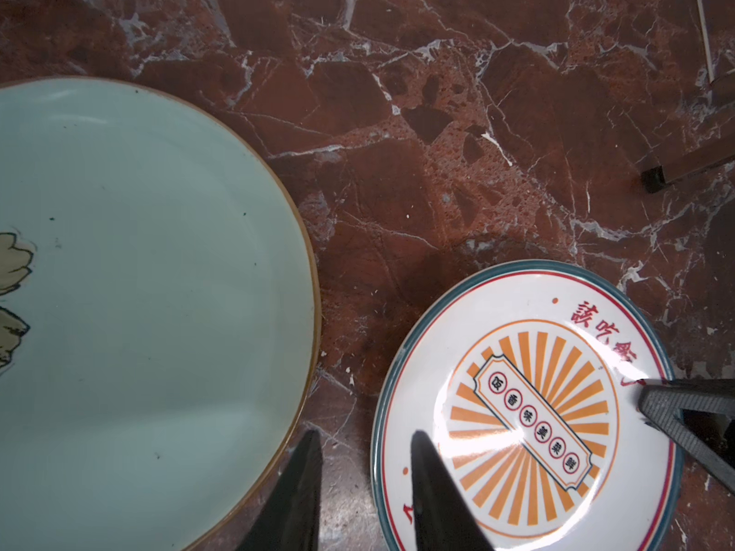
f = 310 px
Query: Is the separation between the orange sunburst near (527, 405) and the tool tip below 7 inches? True or false?
Result: true
Query: Do we move right or left to line up with the pale green plate near (122, 286)?
Result: left
Query: Work out whether, in its camera frame, the gripper shifts up or down to point straight at the pale green plate near (122, 286).
Result: up
Query: Along the gripper's pointing direction, would the pale green plate near (122, 286) lie beyond a 4.5 inches advance? True or false?
Result: false
